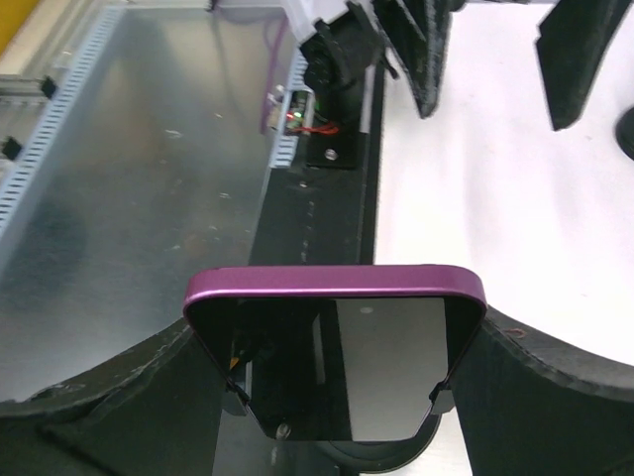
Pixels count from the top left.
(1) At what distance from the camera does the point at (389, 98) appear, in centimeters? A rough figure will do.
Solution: ~60 cm
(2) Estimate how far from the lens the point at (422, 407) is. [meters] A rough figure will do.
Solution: ~0.14 m
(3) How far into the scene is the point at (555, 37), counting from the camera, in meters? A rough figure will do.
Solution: ~0.24 m
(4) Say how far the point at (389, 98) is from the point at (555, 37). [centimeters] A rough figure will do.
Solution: ~38 cm
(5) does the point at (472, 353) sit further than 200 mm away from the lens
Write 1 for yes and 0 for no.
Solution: 0
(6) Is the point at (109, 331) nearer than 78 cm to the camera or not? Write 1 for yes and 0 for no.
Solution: 1
